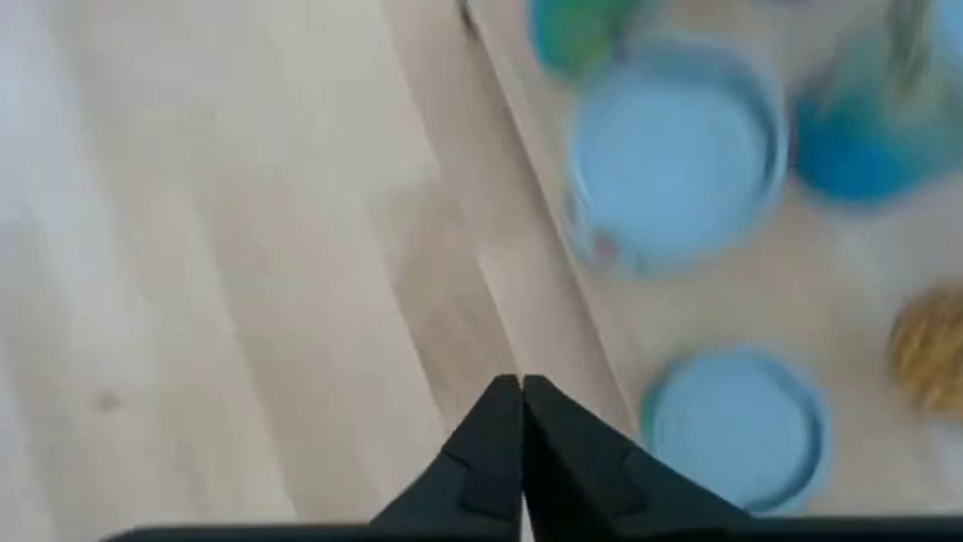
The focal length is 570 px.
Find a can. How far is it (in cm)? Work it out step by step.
Location: (677, 144)
Edges: (672, 269), (682, 36)
Span in pixels = √((682 - 672)² + (269 - 36)²) = 233 px
Actual span ≈ 6.8 cm
Distance = focal length · actual span / span in pixels = 570 · 6.8 / 233 = 16.6 cm
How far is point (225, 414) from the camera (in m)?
0.31
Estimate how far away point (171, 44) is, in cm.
32.5
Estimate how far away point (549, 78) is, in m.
0.25
